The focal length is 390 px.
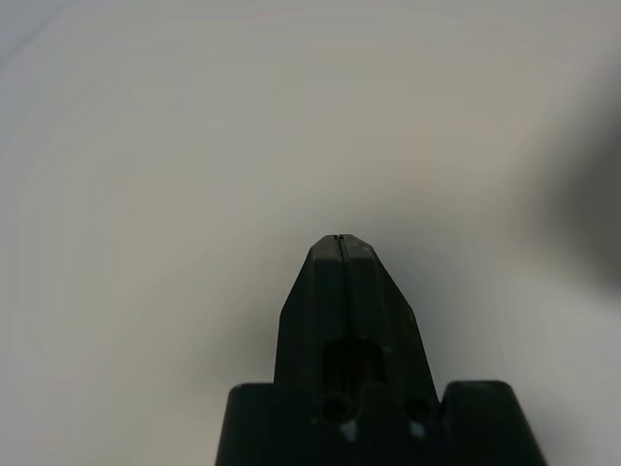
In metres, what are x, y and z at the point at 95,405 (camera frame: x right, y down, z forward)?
(-0.092, 0.075, 0.164)

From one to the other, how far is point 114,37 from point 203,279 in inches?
7.69

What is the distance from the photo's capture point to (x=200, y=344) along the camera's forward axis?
0.162m

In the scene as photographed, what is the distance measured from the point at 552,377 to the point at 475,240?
5.3 centimetres

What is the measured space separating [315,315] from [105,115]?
0.212 m

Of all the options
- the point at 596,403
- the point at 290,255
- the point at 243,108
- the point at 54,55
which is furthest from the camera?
the point at 54,55

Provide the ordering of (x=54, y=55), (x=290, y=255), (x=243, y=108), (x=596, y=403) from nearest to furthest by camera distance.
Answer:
(x=596, y=403) < (x=290, y=255) < (x=243, y=108) < (x=54, y=55)

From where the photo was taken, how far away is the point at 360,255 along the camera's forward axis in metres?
0.105

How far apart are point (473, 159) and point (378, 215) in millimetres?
45

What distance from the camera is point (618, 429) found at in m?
0.116

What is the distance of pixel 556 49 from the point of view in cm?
16.6

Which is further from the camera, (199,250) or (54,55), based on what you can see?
(54,55)

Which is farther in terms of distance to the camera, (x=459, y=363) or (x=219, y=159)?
(x=219, y=159)

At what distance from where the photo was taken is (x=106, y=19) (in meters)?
0.269

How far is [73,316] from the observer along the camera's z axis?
18.4cm

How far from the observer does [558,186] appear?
0.146 m

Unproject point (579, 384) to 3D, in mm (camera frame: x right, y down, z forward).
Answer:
(87, 50, 122)

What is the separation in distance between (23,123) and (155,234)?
0.481 ft

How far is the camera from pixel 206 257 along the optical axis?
17.6cm

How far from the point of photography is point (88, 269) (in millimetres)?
192

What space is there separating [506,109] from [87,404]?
22.1cm

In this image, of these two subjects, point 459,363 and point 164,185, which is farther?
point 164,185

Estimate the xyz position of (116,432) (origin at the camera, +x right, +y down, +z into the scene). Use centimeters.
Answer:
(-8.0, 8.3, 15.7)
